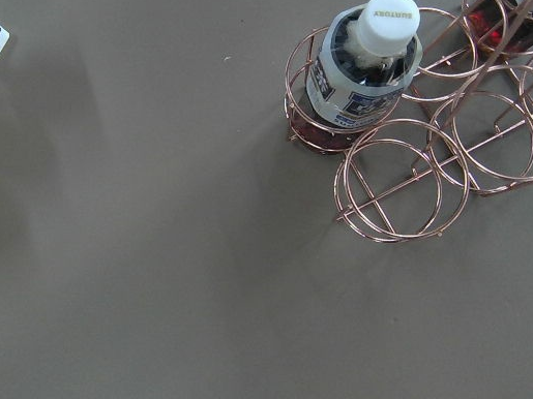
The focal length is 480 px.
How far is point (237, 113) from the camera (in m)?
0.477
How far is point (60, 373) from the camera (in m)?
0.450
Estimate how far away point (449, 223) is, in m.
0.427
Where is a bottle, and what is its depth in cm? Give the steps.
Pixel: (365, 64)
Edge pixels: (320, 50), (403, 90)
Apparent size = √((403 - 320)² + (90 - 50)²) = 92 px
Physical size ≈ 5.6 cm
Distance from the camera = focal length · physical size / apparent size = 480 · 5.6 / 92 = 29.2 cm
